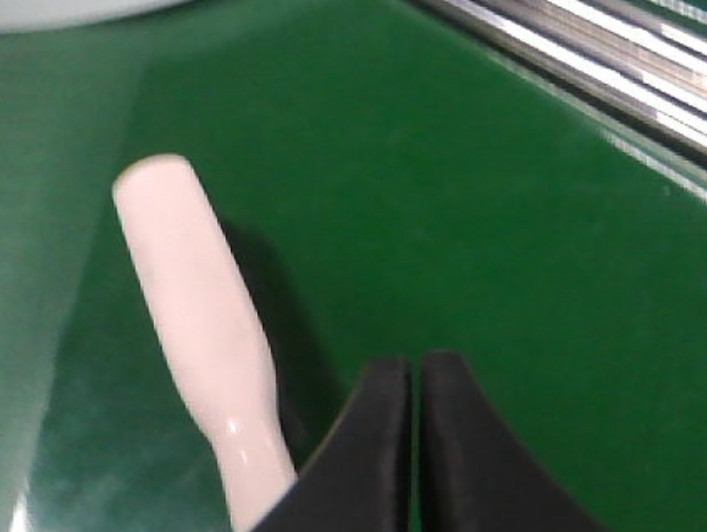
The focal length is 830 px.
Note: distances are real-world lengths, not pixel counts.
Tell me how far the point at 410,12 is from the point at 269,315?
9.19 inches

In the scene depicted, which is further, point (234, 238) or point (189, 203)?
point (234, 238)

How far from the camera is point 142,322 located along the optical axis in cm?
40.2

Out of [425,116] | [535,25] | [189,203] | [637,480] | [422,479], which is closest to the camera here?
[422,479]

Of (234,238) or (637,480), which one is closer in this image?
(637,480)

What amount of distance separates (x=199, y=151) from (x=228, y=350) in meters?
0.183

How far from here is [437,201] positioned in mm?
416

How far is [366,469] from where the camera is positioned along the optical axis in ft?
0.308

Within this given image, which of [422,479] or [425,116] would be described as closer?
[422,479]

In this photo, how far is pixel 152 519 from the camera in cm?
34.4

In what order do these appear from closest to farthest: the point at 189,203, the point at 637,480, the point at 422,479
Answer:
the point at 422,479 < the point at 637,480 < the point at 189,203

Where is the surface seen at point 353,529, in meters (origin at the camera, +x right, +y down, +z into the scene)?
(0.000, 0.025, 0.082)

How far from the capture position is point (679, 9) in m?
0.478

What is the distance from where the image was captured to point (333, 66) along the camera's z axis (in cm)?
49.2

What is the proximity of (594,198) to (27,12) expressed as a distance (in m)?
0.384

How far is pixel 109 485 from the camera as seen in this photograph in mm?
356

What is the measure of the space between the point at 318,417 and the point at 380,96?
199 millimetres

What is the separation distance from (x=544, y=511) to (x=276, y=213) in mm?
355

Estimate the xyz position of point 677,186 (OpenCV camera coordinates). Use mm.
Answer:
(160, -39, 396)

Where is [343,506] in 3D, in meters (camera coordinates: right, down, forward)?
(-0.001, 0.024, 0.085)

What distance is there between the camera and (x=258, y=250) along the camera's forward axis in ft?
1.368

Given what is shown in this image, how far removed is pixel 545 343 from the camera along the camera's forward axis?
1.176 ft

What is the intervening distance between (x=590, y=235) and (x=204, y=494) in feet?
0.682
